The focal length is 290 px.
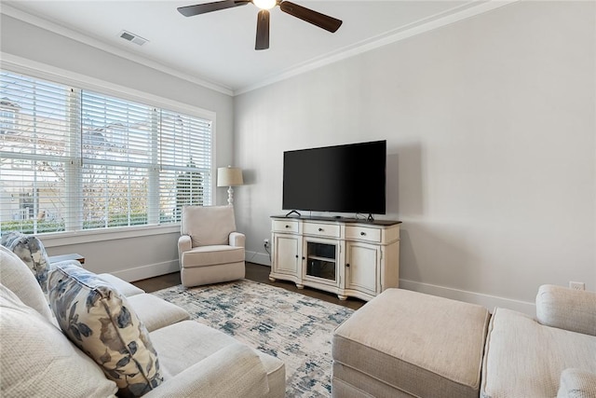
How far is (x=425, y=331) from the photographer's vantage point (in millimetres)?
1303

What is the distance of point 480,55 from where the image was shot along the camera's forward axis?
262 cm

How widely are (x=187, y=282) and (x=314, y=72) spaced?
301 cm

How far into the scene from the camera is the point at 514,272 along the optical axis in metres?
2.49

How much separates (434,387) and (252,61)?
3802 mm

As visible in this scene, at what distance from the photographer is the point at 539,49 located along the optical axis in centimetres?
237

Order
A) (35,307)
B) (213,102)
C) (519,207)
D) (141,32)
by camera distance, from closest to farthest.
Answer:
(35,307) → (519,207) → (141,32) → (213,102)

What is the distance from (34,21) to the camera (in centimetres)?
276

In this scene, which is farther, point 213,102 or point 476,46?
point 213,102

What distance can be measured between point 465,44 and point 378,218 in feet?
6.15

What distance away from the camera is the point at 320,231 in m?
3.18

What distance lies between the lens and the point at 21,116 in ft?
8.95

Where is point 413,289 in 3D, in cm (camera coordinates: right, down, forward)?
(121, 95, 301)

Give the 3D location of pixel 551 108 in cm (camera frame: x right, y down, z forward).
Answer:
(206, -73, 232)

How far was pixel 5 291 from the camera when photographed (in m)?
0.78

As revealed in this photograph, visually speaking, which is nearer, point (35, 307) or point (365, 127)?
point (35, 307)

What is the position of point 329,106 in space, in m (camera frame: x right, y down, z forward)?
(0.39, -1.16, 3.59)

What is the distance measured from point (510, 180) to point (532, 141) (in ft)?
1.16

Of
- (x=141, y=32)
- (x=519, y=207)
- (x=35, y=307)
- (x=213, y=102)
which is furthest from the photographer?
(x=213, y=102)

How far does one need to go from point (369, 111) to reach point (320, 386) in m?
2.74

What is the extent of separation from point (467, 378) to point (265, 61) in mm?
3749

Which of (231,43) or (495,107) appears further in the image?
(231,43)

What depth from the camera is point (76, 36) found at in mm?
3027
